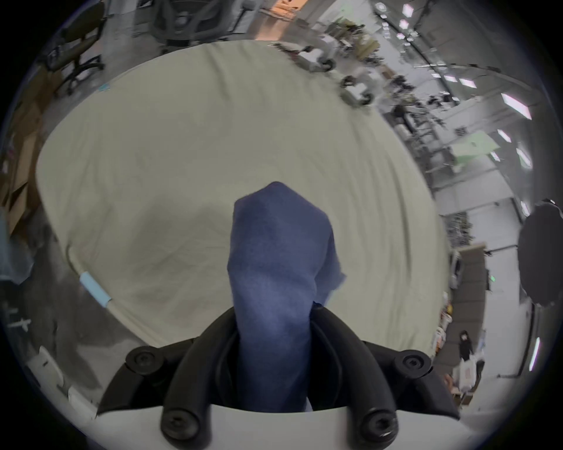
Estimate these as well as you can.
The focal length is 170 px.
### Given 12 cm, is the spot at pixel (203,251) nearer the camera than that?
no

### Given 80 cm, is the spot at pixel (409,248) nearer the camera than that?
yes

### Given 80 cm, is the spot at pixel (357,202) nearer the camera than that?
yes

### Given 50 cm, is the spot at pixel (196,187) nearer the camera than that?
yes

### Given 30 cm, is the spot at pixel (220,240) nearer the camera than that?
yes

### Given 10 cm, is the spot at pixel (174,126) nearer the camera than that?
no

